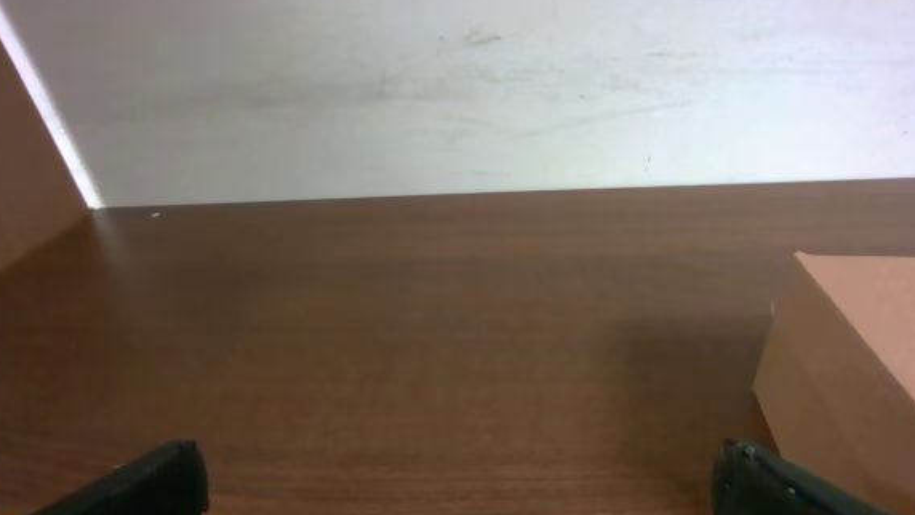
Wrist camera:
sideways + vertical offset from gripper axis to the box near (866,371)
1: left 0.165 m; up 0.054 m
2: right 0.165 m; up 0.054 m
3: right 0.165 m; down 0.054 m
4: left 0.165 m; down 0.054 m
3
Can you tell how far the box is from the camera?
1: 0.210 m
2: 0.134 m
1
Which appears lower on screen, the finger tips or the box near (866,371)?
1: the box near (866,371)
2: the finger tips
2
